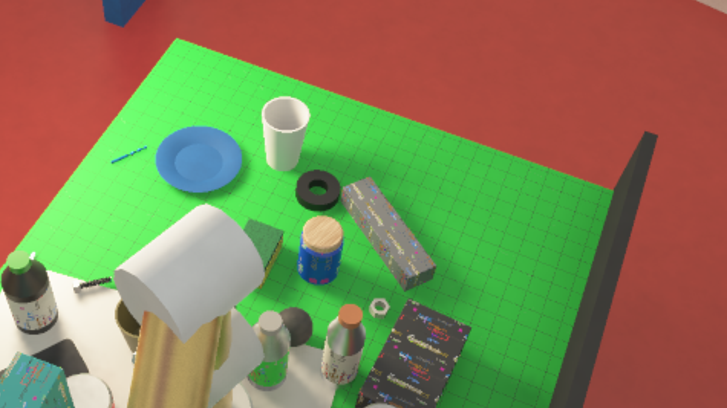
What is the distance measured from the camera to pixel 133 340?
4.045 feet

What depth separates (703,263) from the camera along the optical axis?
2578mm

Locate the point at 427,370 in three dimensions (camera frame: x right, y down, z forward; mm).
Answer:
(86, 225, 1272)

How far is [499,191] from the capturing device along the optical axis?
156.0 centimetres

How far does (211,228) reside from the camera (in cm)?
94.2

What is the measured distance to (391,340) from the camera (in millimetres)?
1294

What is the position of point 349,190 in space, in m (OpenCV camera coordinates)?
(-0.022, -0.022, 1.477)

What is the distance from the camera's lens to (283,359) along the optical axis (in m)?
1.236

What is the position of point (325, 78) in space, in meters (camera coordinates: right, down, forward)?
(-0.117, -0.382, 2.840)

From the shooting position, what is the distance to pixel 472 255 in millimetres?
1475

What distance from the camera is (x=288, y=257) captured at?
143.2cm

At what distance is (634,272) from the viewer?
253.3cm
